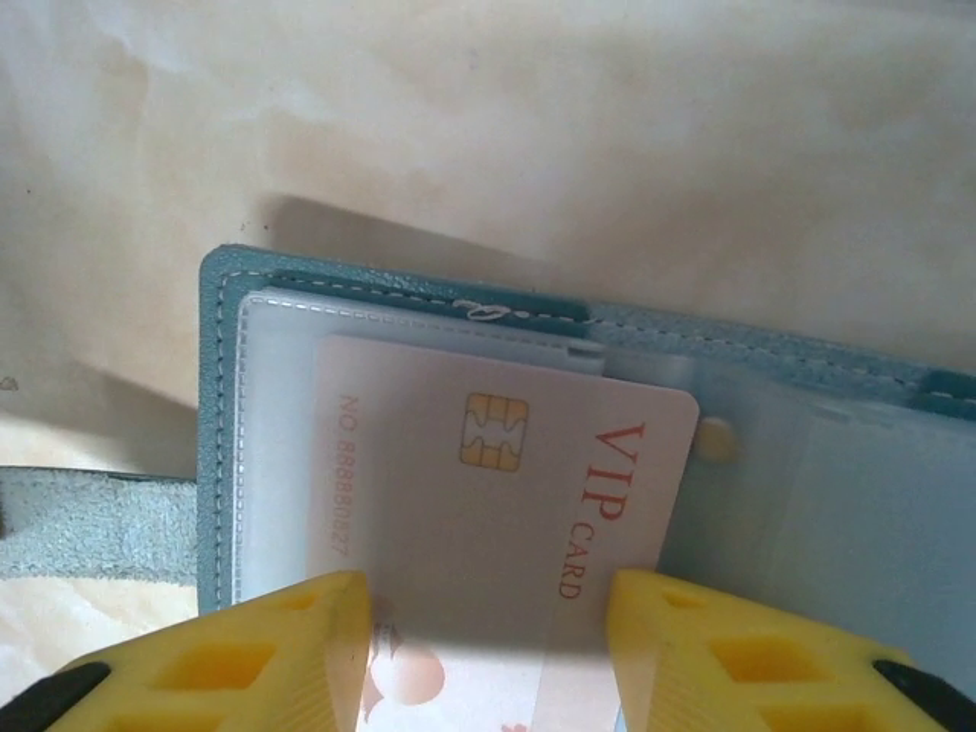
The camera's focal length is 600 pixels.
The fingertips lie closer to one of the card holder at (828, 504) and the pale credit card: the pale credit card.
